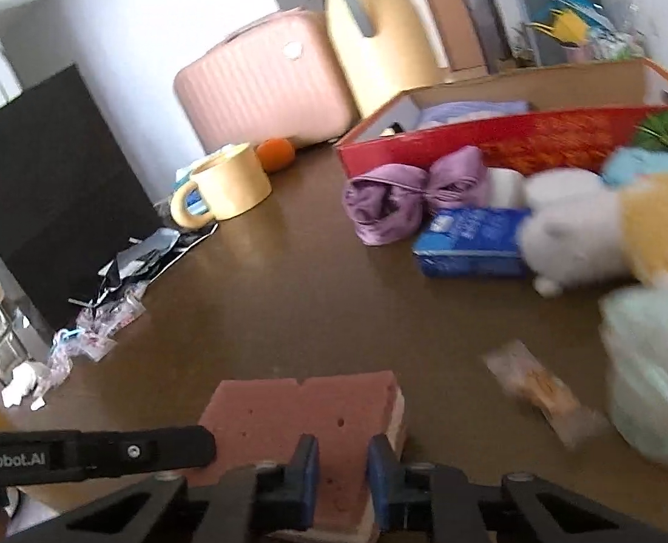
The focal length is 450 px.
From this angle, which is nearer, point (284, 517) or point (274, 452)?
point (284, 517)

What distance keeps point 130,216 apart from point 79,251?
102 mm

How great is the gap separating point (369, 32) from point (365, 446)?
1.862ft

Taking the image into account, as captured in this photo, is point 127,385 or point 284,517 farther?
point 127,385

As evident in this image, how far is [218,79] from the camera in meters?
0.721

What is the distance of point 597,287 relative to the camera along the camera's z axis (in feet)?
0.763

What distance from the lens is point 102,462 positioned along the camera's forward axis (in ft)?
0.424

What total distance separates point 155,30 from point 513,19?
10.501ft

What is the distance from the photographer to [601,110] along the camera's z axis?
0.291 meters

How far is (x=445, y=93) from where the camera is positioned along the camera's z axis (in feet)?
1.805

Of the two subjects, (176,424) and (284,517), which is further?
(176,424)

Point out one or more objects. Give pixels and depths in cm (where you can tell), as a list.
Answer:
- blue pack (469, 250): 27.2 cm
- red cardboard box (524, 138): 33.3 cm
- yellow mug (227, 184): 58.3 cm
- folded lilac towel (469, 114)
- snack wrapper (542, 393): 17.8 cm
- purple bow (403, 199): 36.1 cm

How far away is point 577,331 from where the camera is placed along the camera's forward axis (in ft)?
0.696

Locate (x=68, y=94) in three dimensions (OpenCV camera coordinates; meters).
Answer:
(-0.393, -0.280, 0.556)

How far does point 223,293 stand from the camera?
413 millimetres

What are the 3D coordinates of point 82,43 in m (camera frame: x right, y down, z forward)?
(-2.117, -2.038, 3.075)

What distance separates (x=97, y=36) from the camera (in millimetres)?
3009

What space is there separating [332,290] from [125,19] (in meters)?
3.615
